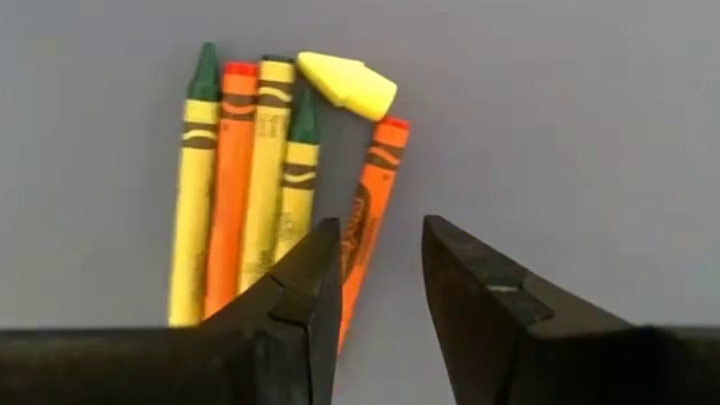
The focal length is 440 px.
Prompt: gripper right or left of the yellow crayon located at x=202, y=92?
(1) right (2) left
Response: 1

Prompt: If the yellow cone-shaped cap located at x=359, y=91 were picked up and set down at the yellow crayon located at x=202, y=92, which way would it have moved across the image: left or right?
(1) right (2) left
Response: 2

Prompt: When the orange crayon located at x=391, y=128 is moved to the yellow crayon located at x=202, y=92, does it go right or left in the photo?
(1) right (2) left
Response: 2

